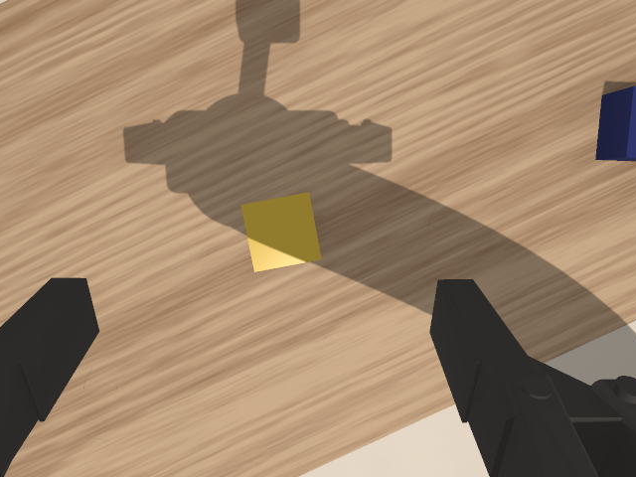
Q1. Would the tile at (281, 232) be more than 0.18 m from the camera in this shot?
A1. Yes.

Q2. From the viewpoint of this shot, is the point at (612, 299) under 0.5 m away?
A2. Yes.

Q3. How far does the point at (544, 134) lie from the point of view of this shot? Reply in plain English.
A3. Depth: 0.313 m.

